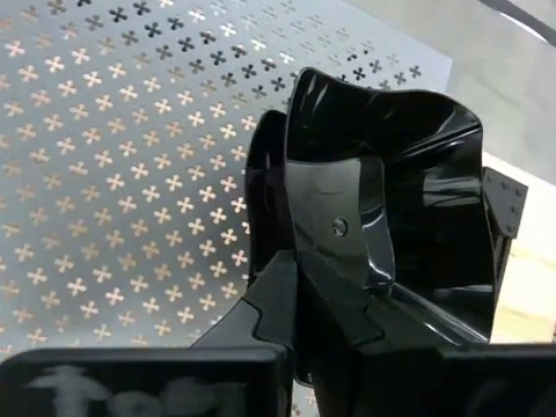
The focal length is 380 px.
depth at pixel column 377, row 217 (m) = 0.170
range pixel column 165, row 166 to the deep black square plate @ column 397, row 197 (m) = 0.108
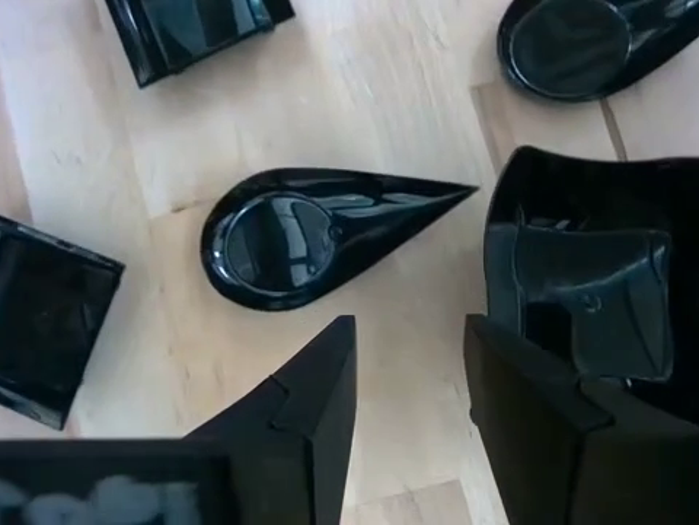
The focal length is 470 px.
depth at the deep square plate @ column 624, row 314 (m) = 0.157
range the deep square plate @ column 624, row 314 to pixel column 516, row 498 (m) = 0.104
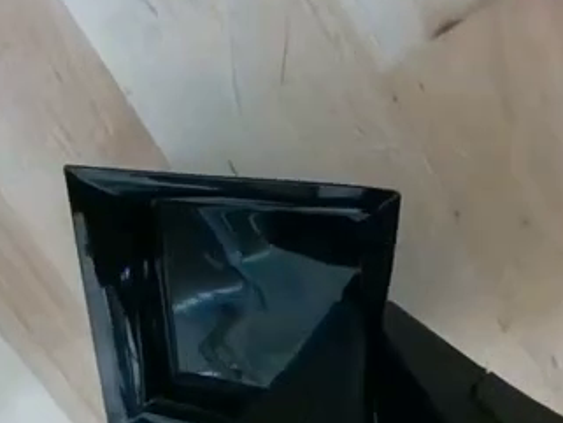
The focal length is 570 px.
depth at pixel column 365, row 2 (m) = 0.094
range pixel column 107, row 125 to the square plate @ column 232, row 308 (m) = 0.045
